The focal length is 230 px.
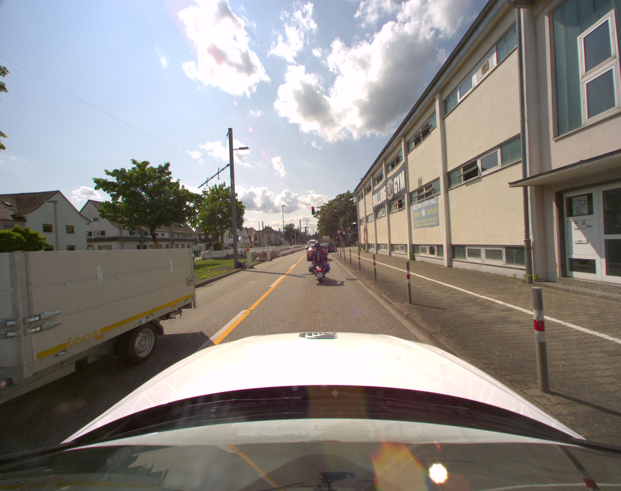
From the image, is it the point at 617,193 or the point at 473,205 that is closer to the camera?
the point at 617,193

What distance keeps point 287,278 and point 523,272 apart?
27.4 feet

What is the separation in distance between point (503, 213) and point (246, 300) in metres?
8.43

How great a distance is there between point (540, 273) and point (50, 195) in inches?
1827

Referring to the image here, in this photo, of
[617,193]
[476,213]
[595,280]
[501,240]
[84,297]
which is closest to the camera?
[84,297]

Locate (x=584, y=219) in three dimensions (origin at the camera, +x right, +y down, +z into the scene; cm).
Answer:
(620, -57, 534)

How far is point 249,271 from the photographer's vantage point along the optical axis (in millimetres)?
14914

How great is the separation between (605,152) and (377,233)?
18.1 meters

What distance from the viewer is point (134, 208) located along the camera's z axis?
21.0 metres

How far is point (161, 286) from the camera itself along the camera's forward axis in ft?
11.8

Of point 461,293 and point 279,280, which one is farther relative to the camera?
point 279,280

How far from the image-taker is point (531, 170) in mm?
6240

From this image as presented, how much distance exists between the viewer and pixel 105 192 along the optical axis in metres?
18.8

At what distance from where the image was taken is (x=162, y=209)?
20869 millimetres

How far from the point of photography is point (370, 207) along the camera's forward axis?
24967mm

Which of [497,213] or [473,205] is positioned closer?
[497,213]

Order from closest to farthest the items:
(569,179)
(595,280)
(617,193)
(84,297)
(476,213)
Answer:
1. (84,297)
2. (595,280)
3. (569,179)
4. (617,193)
5. (476,213)

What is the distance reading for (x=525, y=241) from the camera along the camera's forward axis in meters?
6.35

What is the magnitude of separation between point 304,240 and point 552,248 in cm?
6070

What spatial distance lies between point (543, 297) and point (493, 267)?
10.4ft

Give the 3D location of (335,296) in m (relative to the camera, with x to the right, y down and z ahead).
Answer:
(0.61, 1.52, 6.77)

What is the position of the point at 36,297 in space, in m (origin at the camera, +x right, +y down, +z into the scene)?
(-2.92, 0.55, 2.44)

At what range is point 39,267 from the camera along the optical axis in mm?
2428
